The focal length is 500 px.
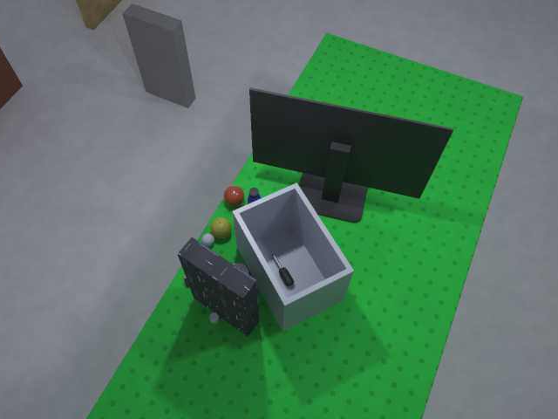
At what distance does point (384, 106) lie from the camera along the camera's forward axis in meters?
1.85

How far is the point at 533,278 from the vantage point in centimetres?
236.9

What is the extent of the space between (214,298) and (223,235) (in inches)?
10.40

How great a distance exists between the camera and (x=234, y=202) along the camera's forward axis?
1584mm

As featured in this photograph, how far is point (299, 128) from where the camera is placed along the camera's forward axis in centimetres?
140.5

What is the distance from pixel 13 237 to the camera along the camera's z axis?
2.43 metres

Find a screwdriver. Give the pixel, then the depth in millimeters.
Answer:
(284,273), 1485 millimeters

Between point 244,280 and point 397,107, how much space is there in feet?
3.28

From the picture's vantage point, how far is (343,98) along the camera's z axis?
6.130 feet

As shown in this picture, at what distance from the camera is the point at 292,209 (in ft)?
4.93

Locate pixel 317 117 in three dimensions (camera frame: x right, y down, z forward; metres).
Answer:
(0.103, -0.245, 1.346)

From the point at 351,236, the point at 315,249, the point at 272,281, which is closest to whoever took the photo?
the point at 272,281

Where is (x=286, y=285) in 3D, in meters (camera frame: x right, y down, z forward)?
(0.022, 0.225, 1.492)

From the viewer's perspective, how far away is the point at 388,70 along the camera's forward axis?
1.94 meters

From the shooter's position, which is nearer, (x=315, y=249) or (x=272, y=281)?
(x=272, y=281)

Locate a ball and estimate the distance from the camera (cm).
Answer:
(234, 195), 157.7 cm

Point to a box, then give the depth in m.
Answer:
[221, 285], 1.183 m

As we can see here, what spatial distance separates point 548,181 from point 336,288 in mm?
1833

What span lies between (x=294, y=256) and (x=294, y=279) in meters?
0.08

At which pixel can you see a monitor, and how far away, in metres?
(343, 150), 1.400 metres

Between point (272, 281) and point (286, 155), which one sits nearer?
point (272, 281)
